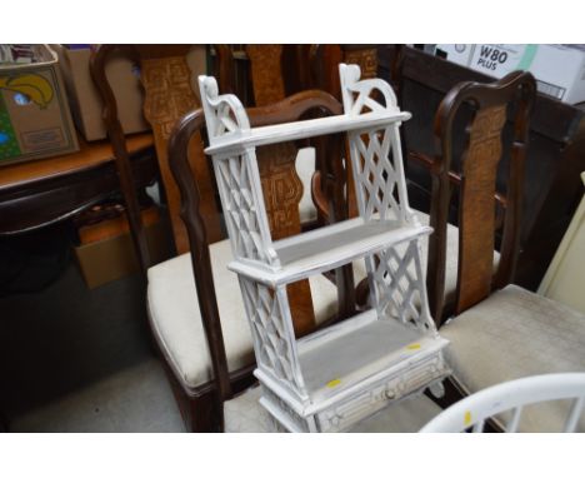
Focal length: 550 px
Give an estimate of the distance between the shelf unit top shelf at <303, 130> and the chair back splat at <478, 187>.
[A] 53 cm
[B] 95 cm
[A]
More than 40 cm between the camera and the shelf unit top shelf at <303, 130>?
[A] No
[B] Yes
[B]
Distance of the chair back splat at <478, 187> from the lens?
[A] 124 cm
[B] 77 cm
[A]
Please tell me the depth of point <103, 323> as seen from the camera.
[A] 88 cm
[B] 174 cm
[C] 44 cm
[B]
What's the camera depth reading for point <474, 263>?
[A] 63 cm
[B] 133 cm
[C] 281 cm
[B]
